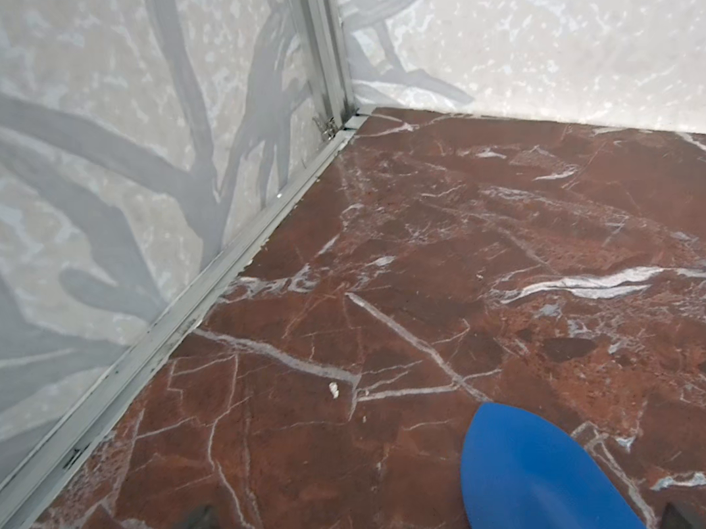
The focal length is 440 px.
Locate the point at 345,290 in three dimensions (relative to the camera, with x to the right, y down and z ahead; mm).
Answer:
(-2, 15, 277)

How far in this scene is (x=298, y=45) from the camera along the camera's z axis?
0.457 metres

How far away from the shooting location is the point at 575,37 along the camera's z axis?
36.3cm

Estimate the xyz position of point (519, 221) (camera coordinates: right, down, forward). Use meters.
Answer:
(0.115, -0.028, 0.290)

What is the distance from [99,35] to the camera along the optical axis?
30.4cm

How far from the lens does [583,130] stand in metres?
0.355

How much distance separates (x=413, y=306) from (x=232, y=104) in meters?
0.245

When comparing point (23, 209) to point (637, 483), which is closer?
point (637, 483)

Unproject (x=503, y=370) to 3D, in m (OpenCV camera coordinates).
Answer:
(0.077, 0.050, 0.213)

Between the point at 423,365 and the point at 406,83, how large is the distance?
32.9cm

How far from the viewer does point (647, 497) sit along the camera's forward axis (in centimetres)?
15.7

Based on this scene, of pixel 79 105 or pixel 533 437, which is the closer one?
pixel 533 437

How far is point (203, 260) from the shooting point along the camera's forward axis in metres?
0.397

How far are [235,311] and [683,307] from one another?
0.258 m

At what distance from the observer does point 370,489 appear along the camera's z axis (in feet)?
0.619

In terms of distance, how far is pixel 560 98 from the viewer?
399 millimetres

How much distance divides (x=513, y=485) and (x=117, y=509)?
0.554 feet

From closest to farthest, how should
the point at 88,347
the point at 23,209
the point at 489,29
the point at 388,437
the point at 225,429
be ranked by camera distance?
the point at 388,437 → the point at 225,429 → the point at 23,209 → the point at 88,347 → the point at 489,29

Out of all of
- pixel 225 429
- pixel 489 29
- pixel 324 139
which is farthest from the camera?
pixel 324 139

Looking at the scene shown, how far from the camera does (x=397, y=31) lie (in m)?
0.438

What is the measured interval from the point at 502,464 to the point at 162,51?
330 millimetres

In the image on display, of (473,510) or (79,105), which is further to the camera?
(79,105)

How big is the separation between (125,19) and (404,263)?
8.89 inches
